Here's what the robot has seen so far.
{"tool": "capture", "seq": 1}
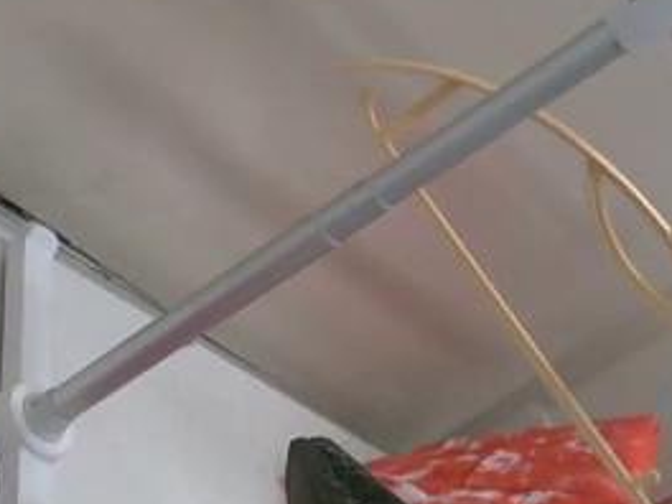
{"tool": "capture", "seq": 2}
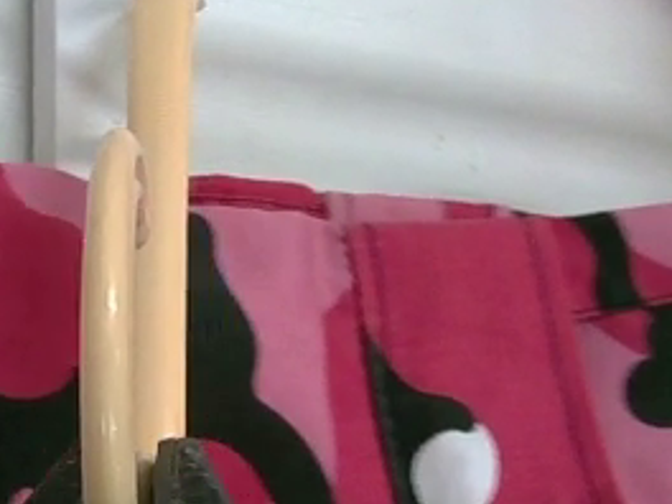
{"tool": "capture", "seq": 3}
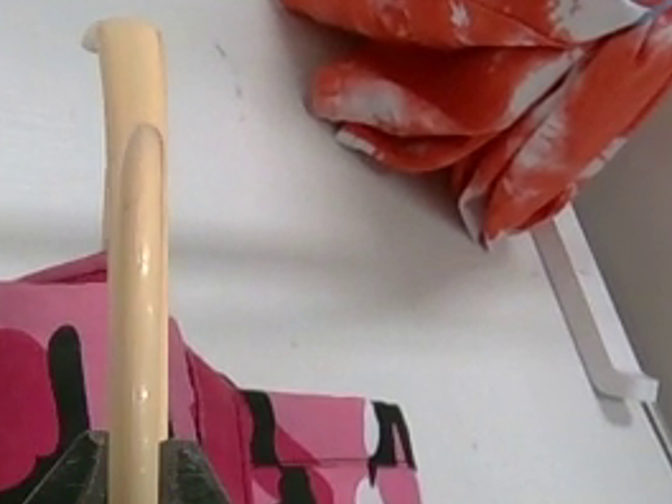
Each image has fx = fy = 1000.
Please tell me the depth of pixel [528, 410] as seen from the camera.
approximately 61.8 cm
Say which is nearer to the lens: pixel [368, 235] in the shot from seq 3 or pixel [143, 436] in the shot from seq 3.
pixel [143, 436] in the shot from seq 3
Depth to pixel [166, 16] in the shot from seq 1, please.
approximately 72.2 cm
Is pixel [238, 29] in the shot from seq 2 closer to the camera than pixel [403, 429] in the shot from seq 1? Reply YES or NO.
YES
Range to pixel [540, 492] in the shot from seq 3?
approximately 58.4 cm
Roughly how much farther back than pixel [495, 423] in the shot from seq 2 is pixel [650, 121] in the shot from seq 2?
approximately 23.9 cm
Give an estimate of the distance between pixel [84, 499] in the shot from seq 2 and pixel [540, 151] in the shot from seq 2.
approximately 38.5 cm
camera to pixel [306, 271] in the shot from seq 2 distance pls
approximately 28.2 cm
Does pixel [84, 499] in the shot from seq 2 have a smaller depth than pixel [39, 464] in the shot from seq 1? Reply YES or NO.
YES
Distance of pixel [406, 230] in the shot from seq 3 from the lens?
approximately 64.2 cm
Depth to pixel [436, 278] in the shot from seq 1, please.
approximately 97.2 cm
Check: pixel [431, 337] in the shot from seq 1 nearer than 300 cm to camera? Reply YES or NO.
YES
